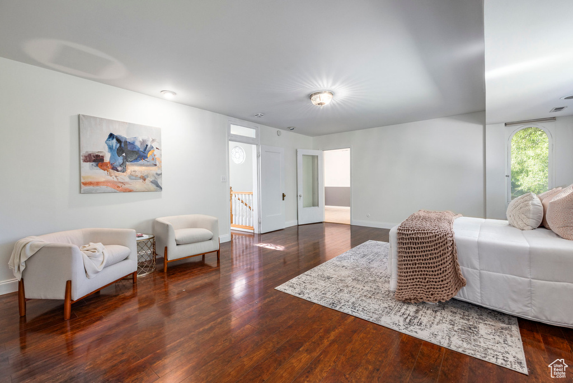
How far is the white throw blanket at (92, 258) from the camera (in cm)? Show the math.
Edge pixels: (86, 244), (94, 276)
Physical size ≈ 32.8 cm
Apparent size = sqrt((94 - 86)^2 + (276 - 244)^2) = 33 px
Focal length ≈ 250 px
Distance = focal length * physical size / apparent size = 250 * 32.8 / 33 = 248.5 cm
